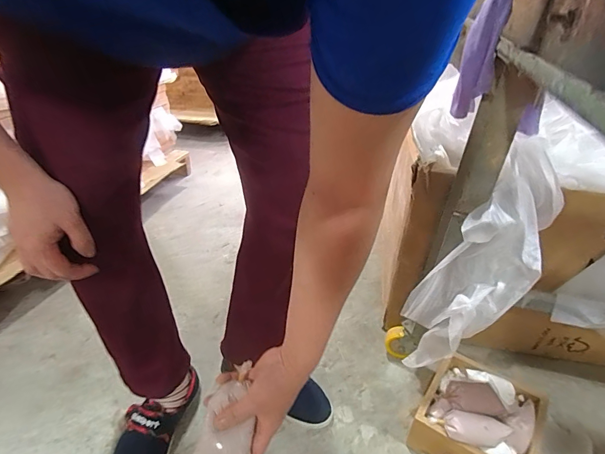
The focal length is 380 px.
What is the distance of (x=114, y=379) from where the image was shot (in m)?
0.808

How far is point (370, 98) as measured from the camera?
225 millimetres

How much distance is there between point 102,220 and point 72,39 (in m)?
0.208

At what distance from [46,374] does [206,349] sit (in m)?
0.341

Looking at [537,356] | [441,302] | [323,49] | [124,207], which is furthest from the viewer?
[537,356]

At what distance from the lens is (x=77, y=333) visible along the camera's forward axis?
90.7cm

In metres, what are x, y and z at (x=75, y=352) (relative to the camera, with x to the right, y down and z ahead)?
(-0.528, 0.292, 0.862)

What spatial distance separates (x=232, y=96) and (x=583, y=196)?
0.599m

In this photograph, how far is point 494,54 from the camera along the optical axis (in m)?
0.537

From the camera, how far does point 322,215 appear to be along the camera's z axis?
1.154ft

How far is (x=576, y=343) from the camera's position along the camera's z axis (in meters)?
0.823

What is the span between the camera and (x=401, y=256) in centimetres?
84.3

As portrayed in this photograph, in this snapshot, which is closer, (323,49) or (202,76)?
(323,49)

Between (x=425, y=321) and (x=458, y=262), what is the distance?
123 mm

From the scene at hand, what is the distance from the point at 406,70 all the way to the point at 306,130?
0.863 feet

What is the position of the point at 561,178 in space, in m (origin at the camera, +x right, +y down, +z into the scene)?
(0.424, -0.080, 0.625)

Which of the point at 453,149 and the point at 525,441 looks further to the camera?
the point at 453,149

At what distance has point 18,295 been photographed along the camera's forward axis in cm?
97.6

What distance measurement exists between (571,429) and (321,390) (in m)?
0.474

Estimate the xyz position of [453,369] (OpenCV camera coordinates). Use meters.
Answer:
(0.291, 0.274, 0.727)

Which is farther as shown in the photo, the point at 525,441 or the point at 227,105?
the point at 525,441

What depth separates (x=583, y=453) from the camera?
2.201ft

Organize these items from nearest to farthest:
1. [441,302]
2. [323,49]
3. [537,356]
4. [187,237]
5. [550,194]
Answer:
[323,49] < [550,194] < [441,302] < [537,356] < [187,237]
